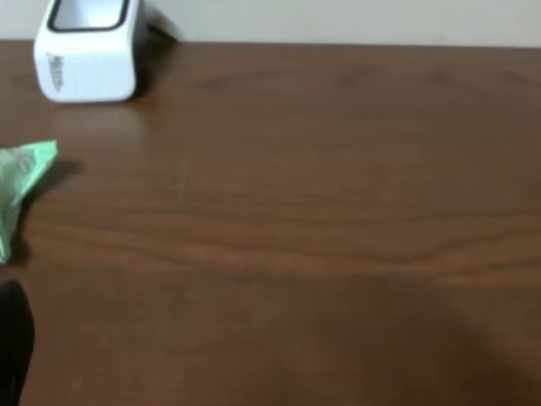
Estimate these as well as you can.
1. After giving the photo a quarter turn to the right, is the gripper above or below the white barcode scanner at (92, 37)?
Below.
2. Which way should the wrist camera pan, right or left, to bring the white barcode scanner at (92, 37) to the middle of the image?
Left.
